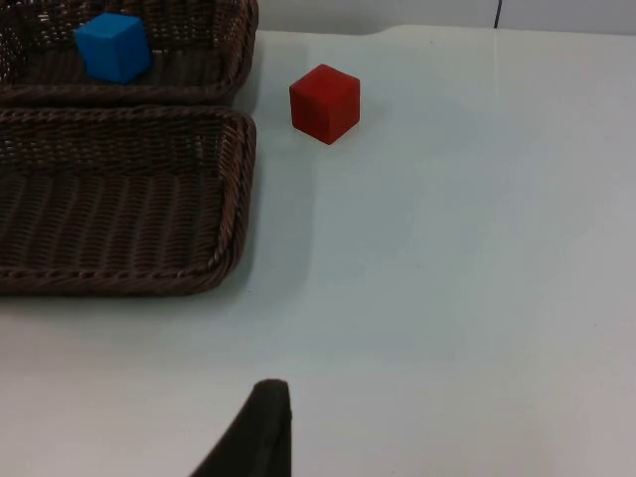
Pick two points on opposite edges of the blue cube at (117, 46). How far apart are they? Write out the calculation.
Actual size ≈ 6.6 cm
Edges: (85, 59), (145, 37)
Size in the image = √((145 − 85)² + (59 − 37)²) = 64 px
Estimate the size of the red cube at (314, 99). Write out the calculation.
Actual size ≈ 7.6 cm
Edges: (290, 89), (359, 118)
Size in the image = √((359 − 290)² + (118 − 89)²) = 75 px
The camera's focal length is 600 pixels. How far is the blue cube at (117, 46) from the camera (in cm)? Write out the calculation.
Depth = focal length × actual size ÷ size in the image = 600 × 6.6 ÷ 64 = 61.9 cm
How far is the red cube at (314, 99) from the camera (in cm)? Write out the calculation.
Depth = focal length × actual size ÷ size in the image = 600 × 7.6 ÷ 75 = 60.8 cm
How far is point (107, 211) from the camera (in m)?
0.527
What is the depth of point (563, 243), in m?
0.503
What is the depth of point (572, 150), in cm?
57.6
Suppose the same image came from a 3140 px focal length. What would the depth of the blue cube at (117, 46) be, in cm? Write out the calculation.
Depth = focal length × actual size ÷ size in the image = 3140 × 6.6 ÷ 64 = 323.8 cm
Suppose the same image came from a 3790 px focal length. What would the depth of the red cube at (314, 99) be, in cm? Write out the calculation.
Depth = focal length × actual size ÷ size in the image = 3790 × 7.6 ÷ 75 = 384.1 cm
